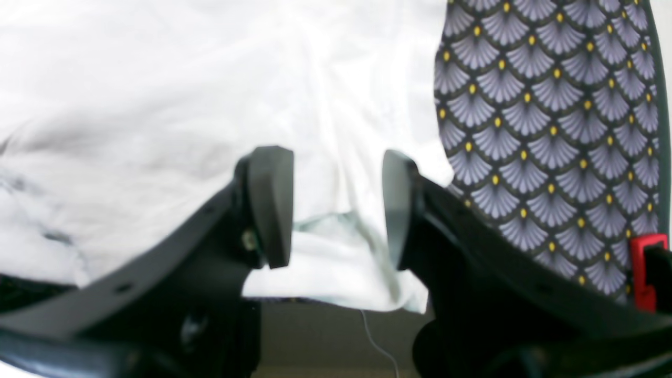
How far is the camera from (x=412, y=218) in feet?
0.282

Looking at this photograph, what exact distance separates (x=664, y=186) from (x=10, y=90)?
44.5 centimetres

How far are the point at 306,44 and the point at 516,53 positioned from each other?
0.144m

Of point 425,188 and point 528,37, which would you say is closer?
point 425,188

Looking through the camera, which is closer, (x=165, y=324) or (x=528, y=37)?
(x=165, y=324)

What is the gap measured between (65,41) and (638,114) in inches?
15.33

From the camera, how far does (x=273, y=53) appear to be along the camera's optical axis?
0.186 m

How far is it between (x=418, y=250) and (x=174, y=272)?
6.7cm

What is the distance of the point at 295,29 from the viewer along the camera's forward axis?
188mm

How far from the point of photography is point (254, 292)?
0.178m

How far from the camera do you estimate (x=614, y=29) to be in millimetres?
200

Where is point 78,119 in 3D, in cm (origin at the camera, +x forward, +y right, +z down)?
(18.0, -16.3, -4.4)

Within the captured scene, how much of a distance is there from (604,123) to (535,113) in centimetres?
4.9

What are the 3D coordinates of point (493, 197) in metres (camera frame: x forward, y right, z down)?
(0.195, 0.106, 0.005)

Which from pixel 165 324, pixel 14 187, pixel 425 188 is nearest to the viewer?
pixel 165 324

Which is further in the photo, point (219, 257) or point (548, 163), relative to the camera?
point (548, 163)

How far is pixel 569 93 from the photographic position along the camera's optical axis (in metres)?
0.197

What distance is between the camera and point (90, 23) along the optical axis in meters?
0.182

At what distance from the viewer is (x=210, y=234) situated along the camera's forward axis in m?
0.072

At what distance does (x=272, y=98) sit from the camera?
0.186 metres

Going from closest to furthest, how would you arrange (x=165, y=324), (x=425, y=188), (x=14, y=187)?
(x=165, y=324) → (x=425, y=188) → (x=14, y=187)

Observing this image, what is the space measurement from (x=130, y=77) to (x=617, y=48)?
0.332 meters

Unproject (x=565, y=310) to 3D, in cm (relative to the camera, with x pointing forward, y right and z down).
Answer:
(4.9, 3.9, 2.1)
